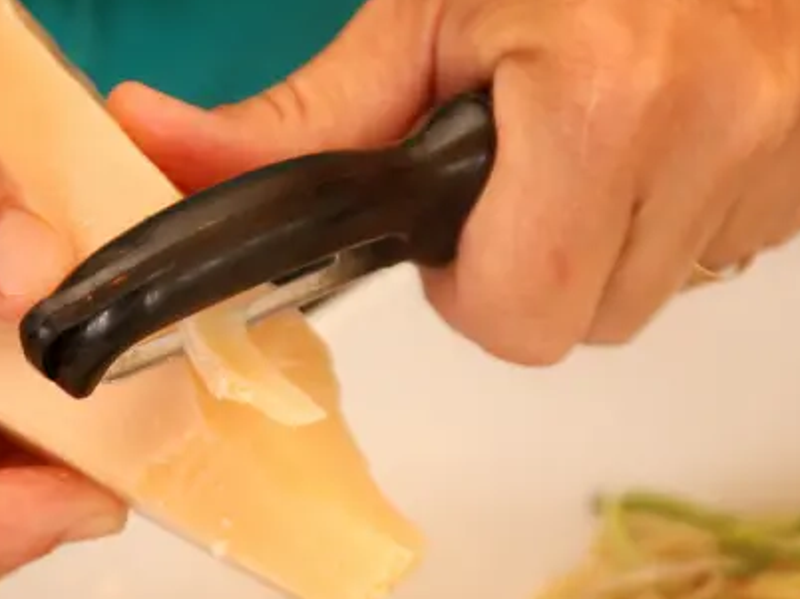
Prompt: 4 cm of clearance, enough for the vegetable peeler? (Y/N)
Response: Y

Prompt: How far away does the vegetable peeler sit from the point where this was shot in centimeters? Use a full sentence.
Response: Measured from the camera, the vegetable peeler is 41.3 cm away.

